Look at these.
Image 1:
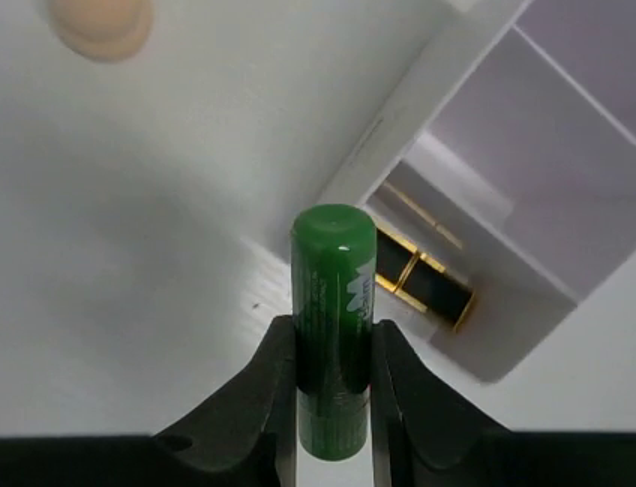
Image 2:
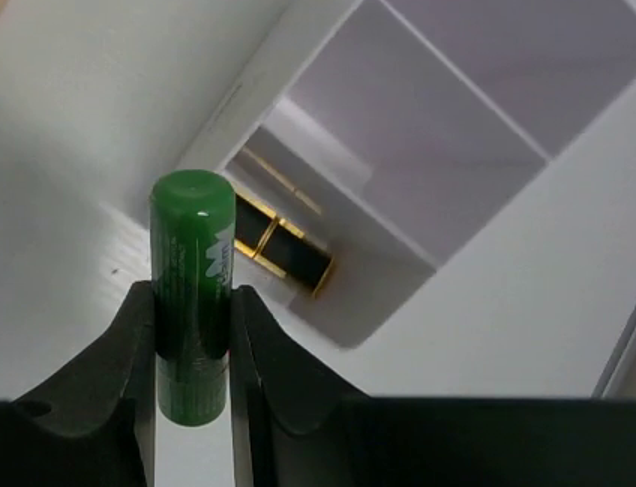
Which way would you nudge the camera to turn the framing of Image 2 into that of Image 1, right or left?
Left.
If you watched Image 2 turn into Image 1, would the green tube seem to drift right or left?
Right.
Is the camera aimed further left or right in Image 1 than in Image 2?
Left.
